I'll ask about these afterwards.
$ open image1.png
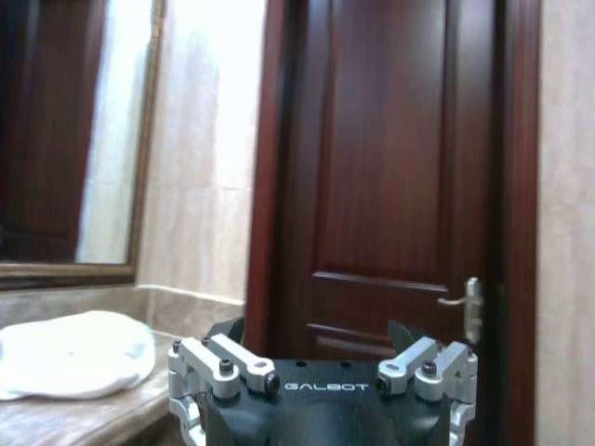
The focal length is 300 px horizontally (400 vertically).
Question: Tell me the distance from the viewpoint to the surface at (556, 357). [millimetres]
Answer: roughly 744mm

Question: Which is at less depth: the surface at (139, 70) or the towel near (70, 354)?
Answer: the towel near (70, 354)

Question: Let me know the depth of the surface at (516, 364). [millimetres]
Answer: roughly 744mm

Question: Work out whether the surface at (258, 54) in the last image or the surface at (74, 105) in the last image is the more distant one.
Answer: the surface at (74, 105) in the last image

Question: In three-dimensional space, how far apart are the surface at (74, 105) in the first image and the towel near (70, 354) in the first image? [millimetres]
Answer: roughly 1028mm

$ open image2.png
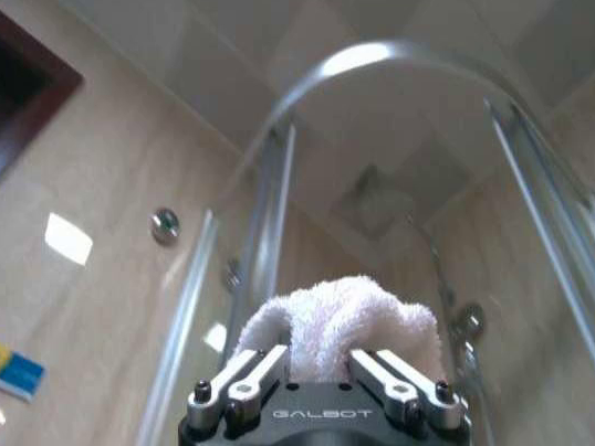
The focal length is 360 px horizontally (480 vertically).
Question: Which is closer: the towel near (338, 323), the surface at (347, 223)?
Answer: the towel near (338, 323)

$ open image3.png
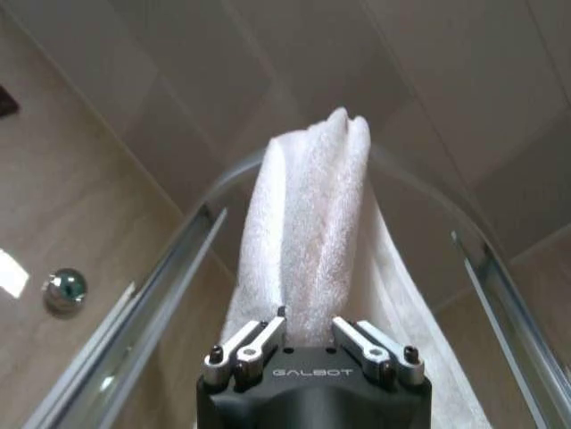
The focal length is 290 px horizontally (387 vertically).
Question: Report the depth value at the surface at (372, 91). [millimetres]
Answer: roughly 879mm

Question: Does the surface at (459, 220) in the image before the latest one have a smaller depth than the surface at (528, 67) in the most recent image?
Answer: no

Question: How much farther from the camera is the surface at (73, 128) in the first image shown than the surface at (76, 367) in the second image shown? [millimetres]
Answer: 475mm

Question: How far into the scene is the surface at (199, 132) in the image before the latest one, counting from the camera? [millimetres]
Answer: roughly 1418mm

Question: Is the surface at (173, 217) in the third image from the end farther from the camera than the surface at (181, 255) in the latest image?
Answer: yes

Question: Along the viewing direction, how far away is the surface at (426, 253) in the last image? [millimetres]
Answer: roughly 1019mm

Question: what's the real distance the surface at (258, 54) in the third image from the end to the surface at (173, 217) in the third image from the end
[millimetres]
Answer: roughly 511mm

